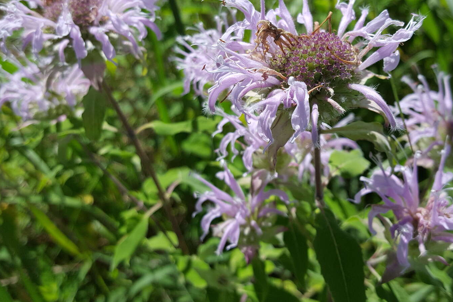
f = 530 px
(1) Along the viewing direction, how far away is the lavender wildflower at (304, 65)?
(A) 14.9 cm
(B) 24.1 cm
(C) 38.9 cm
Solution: (A) 14.9 cm
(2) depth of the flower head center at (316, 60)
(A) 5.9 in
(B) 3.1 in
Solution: (A) 5.9 in
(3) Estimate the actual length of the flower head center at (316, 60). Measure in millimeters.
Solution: 25 mm
